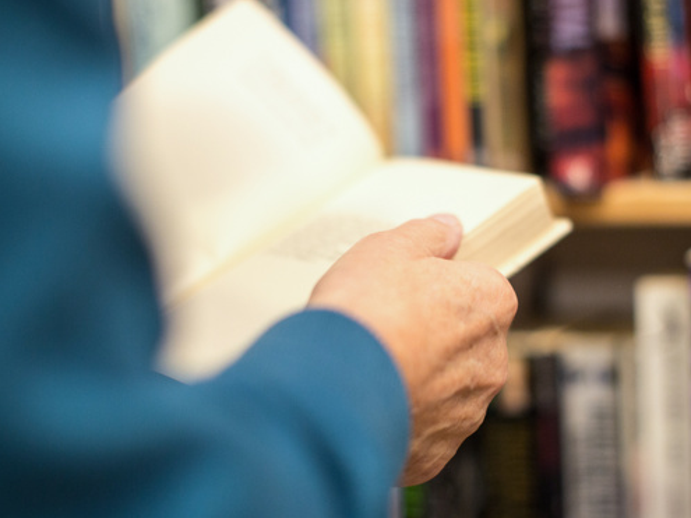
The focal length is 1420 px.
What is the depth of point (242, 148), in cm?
63.4
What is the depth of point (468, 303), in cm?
45.3
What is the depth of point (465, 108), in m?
0.700
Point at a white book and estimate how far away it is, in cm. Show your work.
Pixel: (279, 183)
Edges: (116, 158), (568, 229)
Span in the image = √((568 − 116)² + (229 − 158)²) = 458 px
Real span ≈ 20.0 cm
Distance = focal length × real span ÷ span in the image = 1420 × 20.0 ÷ 458 = 62.0 cm
